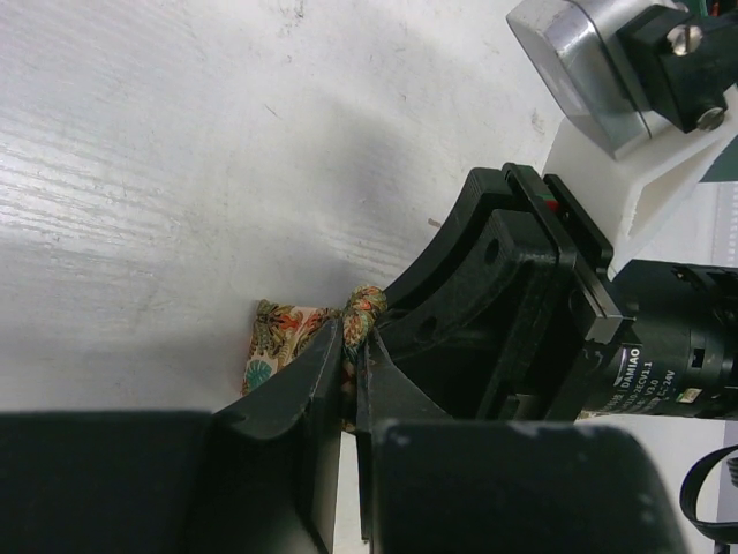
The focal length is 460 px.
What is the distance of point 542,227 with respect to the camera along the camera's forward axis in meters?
0.129

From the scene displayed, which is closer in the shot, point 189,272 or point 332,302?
point 189,272

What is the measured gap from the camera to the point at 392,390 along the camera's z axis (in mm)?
90

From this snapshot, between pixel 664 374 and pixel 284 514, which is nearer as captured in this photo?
pixel 284 514

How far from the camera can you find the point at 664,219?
11.7 centimetres

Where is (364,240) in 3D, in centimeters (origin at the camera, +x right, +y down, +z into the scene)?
(-0.1, -2.1, 22.6)

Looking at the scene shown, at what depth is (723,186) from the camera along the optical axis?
0.615 meters

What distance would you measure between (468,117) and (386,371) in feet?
0.708

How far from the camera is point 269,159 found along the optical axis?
191 millimetres

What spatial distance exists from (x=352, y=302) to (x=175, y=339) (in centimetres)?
7.9

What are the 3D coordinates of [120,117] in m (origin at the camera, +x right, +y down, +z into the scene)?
(-0.085, -0.057, 0.154)

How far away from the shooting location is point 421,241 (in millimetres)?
251

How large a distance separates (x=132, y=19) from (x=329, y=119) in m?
0.085

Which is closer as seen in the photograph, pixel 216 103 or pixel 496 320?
pixel 496 320

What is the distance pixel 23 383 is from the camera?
14.1 cm

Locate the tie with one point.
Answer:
[284,335]

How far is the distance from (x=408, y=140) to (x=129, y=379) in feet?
0.569

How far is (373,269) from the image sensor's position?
0.755 feet
